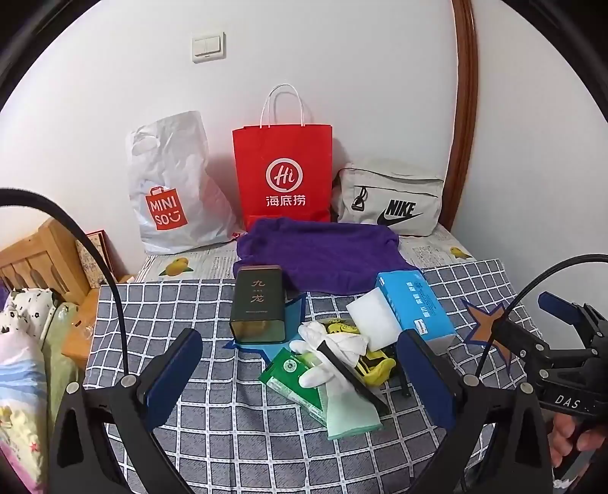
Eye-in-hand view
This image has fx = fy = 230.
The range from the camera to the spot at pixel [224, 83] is 0.450 meters.
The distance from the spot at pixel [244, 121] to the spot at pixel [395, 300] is 0.562 meters.
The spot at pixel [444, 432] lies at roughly 0.210 meters from the camera.
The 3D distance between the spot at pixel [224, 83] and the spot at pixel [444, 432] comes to 0.842 meters.
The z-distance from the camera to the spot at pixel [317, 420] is 0.250 meters.
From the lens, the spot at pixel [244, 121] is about 0.528 meters away.
